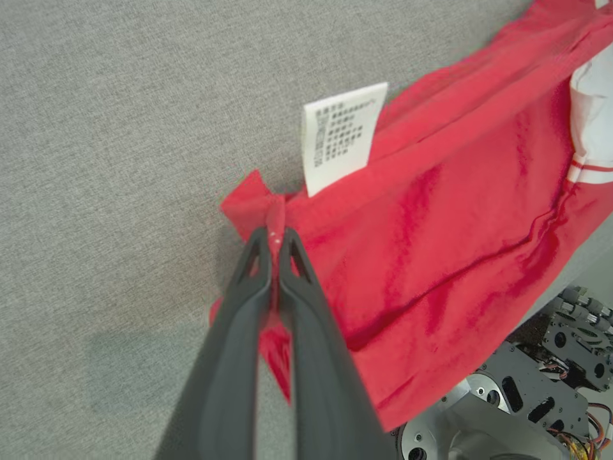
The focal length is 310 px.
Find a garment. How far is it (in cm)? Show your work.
Position in the image: (445, 232)
Edges: (422, 78), (563, 266)
Size in pixels = sqrt((563 - 422)^2 + (266 - 78)^2) = 235 px
Actual size: about 16.6 cm
Depth = focal length * actual size / size in pixels = 310 * 16.6 / 235 = 21.9 cm
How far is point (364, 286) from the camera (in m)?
0.201
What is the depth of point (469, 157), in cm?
21.7
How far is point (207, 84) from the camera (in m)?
0.189
